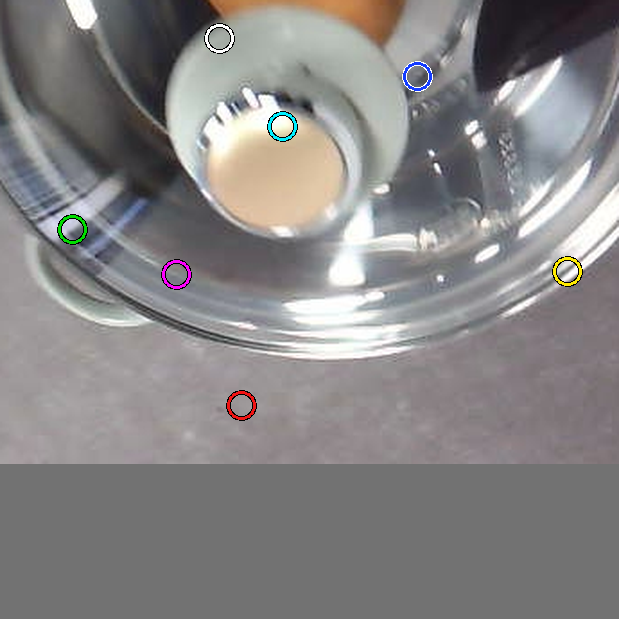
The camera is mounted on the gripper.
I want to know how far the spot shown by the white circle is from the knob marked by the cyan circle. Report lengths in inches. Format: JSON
{"result_in": 1.4}

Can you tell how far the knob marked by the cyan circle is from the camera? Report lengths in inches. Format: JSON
{"result_in": 8.7}

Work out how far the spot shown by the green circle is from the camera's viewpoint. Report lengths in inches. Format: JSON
{"result_in": 12.8}

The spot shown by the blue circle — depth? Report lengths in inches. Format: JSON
{"result_in": 14.2}

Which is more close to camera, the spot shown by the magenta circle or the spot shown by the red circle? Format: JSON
{"result": "spot shown by the magenta circle"}

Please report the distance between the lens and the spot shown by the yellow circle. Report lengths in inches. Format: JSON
{"result_in": 12.2}

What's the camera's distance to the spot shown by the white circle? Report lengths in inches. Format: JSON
{"result_in": 9.1}

